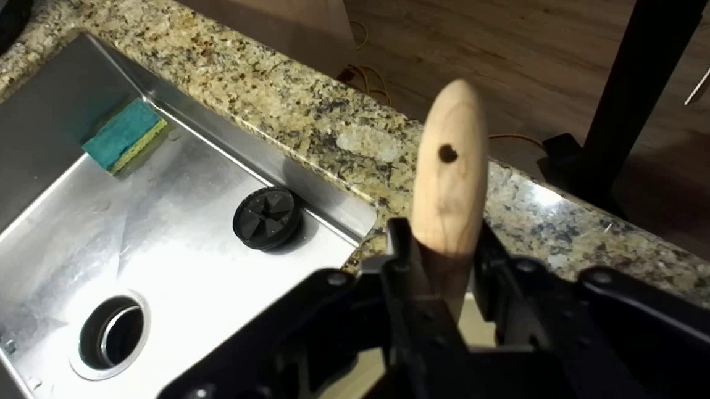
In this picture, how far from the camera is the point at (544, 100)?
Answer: 134.7 cm
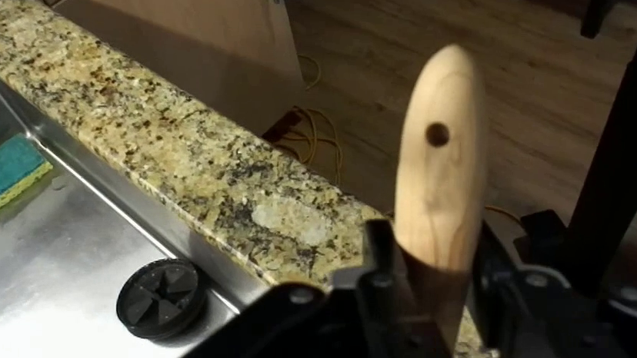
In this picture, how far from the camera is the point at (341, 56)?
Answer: 173.4 cm
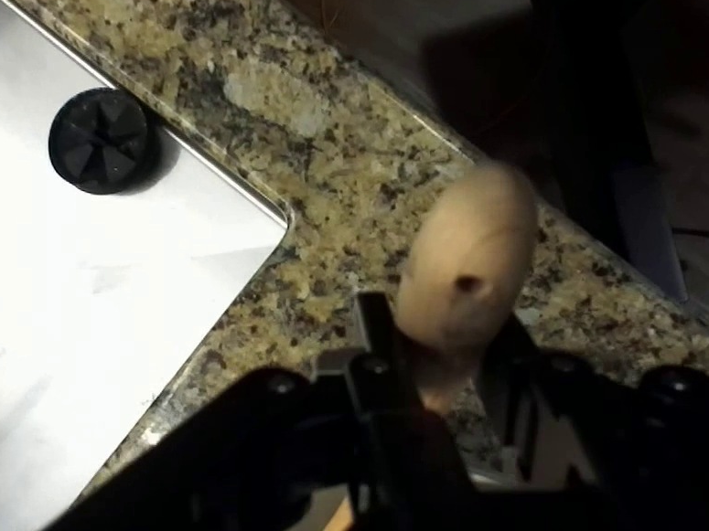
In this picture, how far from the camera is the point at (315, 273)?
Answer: 37.3 cm
